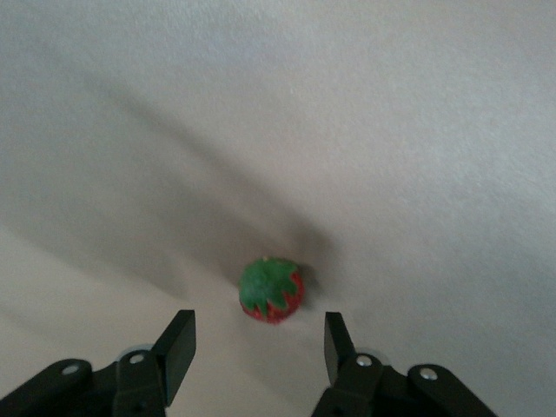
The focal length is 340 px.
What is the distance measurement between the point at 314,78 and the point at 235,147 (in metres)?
0.045

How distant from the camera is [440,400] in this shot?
93 mm

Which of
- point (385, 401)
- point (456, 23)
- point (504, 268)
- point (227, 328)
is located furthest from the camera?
point (227, 328)

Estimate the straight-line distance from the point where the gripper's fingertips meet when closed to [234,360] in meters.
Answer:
0.035

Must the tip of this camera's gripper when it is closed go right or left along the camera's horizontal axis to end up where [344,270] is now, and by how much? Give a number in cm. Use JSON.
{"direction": "right", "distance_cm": 4.1}

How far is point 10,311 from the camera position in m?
0.195

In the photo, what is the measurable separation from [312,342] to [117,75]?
0.529 feet

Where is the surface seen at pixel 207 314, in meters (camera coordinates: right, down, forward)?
(-0.040, 0.055, 0.181)

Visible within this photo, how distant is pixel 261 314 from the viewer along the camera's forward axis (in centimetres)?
16.1

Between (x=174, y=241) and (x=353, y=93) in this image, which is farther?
(x=174, y=241)

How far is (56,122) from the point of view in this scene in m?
0.159

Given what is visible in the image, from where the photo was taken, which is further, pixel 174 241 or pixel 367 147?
pixel 174 241

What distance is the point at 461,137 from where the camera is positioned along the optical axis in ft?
0.463

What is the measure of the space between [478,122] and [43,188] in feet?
0.678

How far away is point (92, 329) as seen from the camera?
7.58 inches

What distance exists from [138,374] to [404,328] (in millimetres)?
127

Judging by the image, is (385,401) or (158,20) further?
(158,20)

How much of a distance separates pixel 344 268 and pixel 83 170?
13.7 centimetres

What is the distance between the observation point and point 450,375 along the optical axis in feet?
0.343

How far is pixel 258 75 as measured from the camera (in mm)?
143

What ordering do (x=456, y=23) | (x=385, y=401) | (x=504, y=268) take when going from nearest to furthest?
(x=385, y=401) < (x=456, y=23) < (x=504, y=268)

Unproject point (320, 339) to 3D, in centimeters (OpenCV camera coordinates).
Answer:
(2.1, 6.7, 17.8)

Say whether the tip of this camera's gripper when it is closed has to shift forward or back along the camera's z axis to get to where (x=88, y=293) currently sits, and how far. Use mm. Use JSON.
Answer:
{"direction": "forward", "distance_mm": 21}

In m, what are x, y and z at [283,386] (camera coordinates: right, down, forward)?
(0.002, 0.098, 0.189)

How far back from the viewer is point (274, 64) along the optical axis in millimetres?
141

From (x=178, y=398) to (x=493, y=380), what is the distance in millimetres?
176

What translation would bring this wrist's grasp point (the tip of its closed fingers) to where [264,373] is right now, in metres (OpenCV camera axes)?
(0.001, 0.029, 0.024)
